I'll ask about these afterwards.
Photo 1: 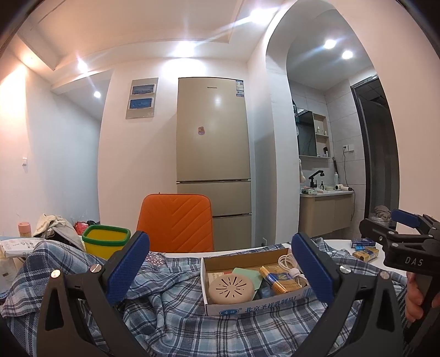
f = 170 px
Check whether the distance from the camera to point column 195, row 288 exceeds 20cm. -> Yes.
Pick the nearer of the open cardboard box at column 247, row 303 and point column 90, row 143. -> The open cardboard box at column 247, row 303.
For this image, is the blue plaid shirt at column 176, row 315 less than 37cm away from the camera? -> Yes.
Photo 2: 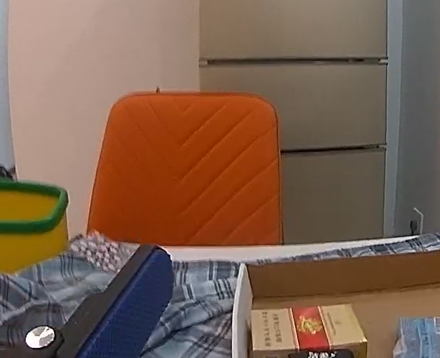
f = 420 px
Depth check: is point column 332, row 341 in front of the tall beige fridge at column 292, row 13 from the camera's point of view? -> Yes.
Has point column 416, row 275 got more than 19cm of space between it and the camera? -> Yes.
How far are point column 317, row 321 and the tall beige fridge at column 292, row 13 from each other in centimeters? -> 89.9cm.
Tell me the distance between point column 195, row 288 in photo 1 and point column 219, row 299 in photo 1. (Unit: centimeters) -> 10.5cm.
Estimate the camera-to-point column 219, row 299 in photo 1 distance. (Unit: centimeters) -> 23.1cm.
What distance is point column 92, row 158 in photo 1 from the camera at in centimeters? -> 270.8cm.
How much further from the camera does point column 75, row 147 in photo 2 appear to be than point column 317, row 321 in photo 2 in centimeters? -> 137.4cm.
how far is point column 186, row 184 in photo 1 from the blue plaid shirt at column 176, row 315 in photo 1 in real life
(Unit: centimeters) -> 95.2cm.
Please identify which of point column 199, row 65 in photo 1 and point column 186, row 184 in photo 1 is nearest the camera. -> Point column 186, row 184 in photo 1.
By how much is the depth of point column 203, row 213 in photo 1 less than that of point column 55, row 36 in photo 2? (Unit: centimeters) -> 88.5cm.
